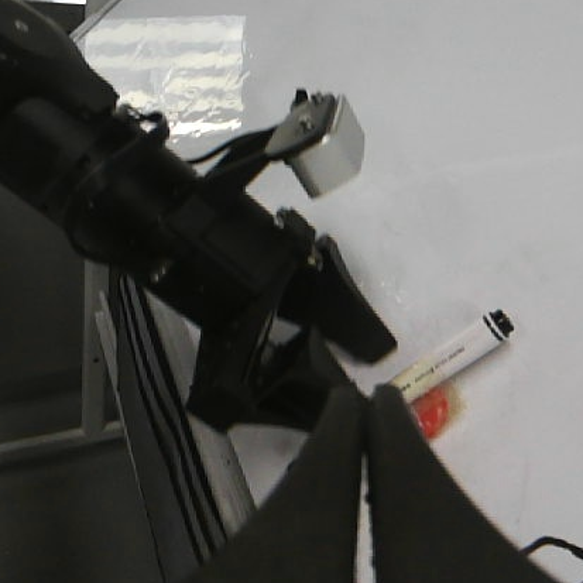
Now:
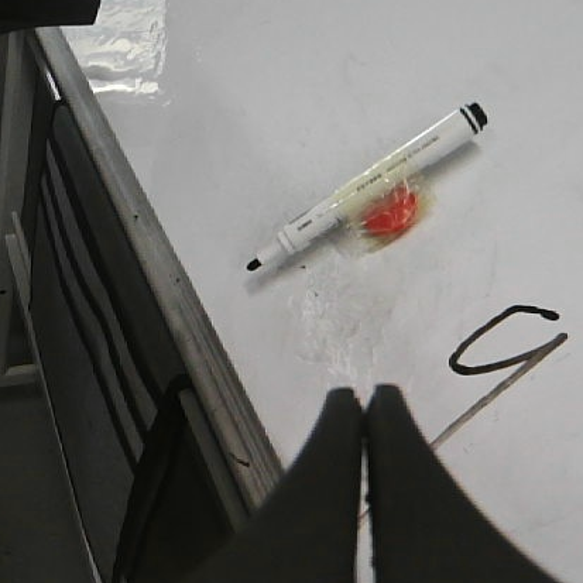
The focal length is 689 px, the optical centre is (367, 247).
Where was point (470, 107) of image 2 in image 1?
[494, 316]
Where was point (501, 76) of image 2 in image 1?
[531, 262]
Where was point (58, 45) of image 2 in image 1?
hidden
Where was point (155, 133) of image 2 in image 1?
hidden
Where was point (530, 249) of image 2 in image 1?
[560, 471]
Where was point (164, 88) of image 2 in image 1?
hidden
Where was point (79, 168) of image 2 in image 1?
[144, 316]
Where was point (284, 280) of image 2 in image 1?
hidden
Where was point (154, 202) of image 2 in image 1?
hidden
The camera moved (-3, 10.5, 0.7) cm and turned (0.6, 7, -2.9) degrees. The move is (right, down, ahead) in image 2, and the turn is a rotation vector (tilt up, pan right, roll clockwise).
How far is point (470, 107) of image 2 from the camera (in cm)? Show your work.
In image 1: (494, 316)
Lens distortion: small
Without the rotation = (494, 316) rotated by (-0.6, -7, 2.9) degrees = (405, 326)
Shift in y = 326 - 107 = 219 px
Pixels from centre = 326 - 247 = 79 px
Depth = (focal length · move down - pixels from centre · move ahead) / shift = (689 · 10.5 - 79 · 0.7) / 219 = (7234.5 - 55.3) / 219 = 7179.2 / 219 = 32.8 cm
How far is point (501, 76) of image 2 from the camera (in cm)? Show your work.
In image 1: (531, 262)
Lens distortion: small
Without the rotation = (531, 262) rotated by (-0.6, -7, 2.9) degrees = (443, 275)
Shift in y = 275 - 76 = 199 px
Pixels from centre = 275 - 247 = 28 px
Depth = (focal length · move down - pixels from centre · move ahead) / shift = (689 · 10.5 - 28 · 0.7) / 199 = (7234.5 - 19.6) / 199 = 7214.9 / 199 = 36.3 cm
